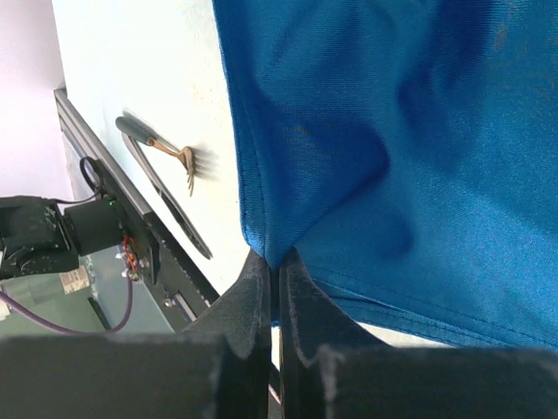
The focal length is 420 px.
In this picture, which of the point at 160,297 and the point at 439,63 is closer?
the point at 439,63

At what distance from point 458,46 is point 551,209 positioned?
0.051 metres

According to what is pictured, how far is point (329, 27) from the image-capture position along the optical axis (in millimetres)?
127

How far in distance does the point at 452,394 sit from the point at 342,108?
114 millimetres

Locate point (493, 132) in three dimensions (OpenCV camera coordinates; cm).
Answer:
(6.0, -2.2, 11.5)

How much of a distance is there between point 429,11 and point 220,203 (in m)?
0.224

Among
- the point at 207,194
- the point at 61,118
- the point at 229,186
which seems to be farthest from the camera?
the point at 61,118

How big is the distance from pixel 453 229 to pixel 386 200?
0.024 metres

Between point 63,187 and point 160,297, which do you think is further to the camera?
point 63,187

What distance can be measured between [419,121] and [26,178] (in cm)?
80.4

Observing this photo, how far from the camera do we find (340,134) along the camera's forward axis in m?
0.137

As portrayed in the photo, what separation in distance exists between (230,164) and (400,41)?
17.9 cm

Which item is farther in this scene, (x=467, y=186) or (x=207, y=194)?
(x=207, y=194)

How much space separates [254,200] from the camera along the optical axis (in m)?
0.115

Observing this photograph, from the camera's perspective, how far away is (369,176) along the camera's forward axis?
0.143 metres

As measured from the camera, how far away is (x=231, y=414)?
4.0 centimetres

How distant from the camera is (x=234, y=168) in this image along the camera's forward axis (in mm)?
286

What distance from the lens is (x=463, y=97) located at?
0.390 feet

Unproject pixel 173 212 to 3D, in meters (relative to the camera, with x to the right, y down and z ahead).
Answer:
(-0.100, 0.003, 0.395)

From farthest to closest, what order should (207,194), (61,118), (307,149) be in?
(61,118) → (207,194) → (307,149)

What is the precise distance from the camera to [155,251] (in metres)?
0.467

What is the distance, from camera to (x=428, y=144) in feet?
0.426

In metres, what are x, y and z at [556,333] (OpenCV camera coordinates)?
(0.081, 0.036, 0.119)
